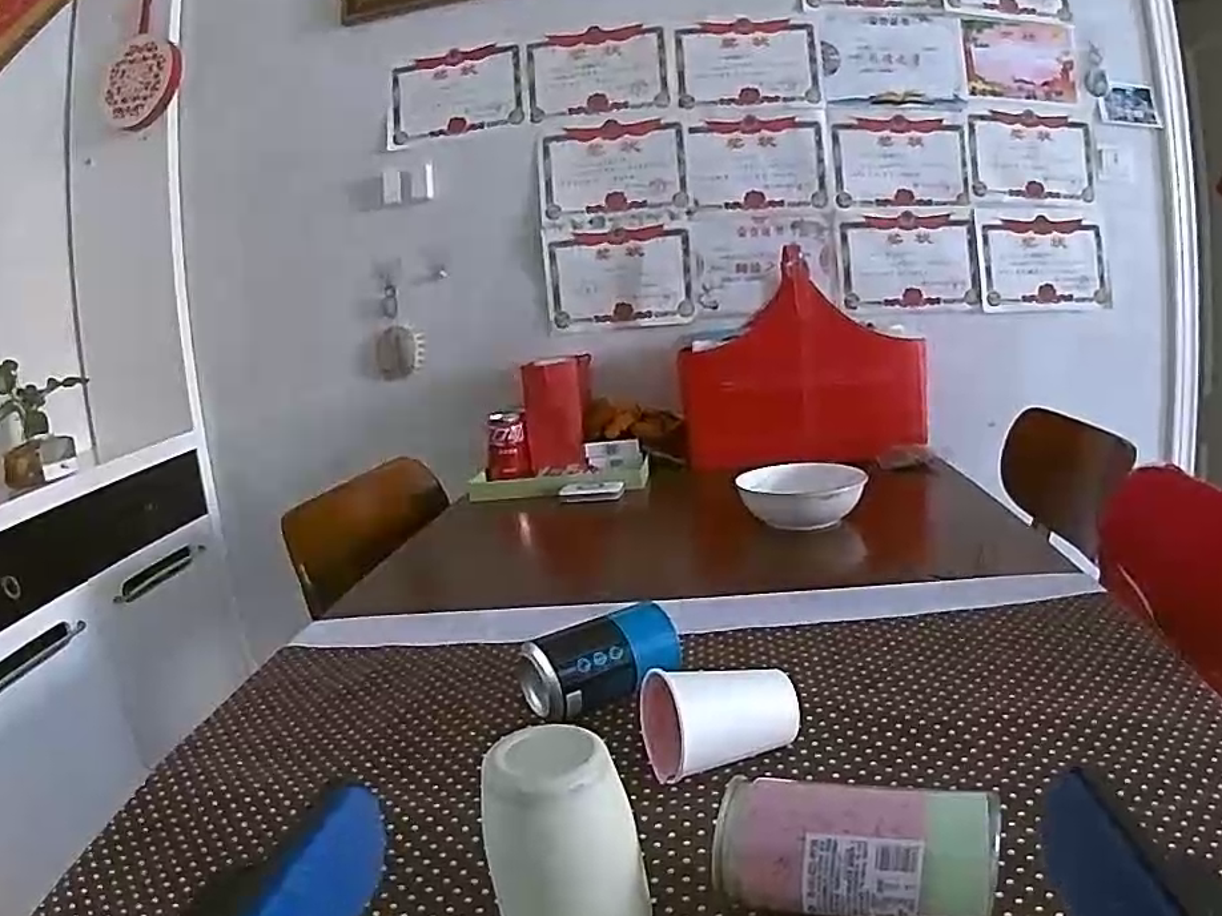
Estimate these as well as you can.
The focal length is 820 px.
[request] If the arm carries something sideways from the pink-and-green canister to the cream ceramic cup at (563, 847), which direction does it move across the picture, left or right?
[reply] left
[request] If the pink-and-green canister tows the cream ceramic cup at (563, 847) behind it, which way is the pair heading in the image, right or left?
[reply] right
